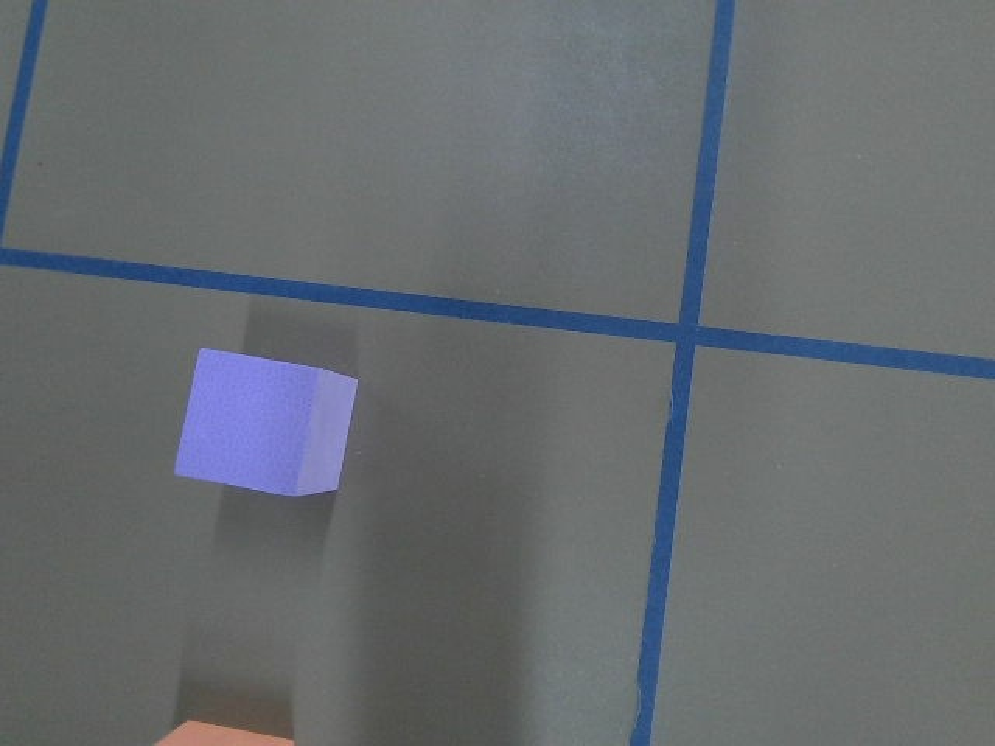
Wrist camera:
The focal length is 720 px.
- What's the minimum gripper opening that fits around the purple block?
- 3.2 inches.
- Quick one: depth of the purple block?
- 13.1 inches.
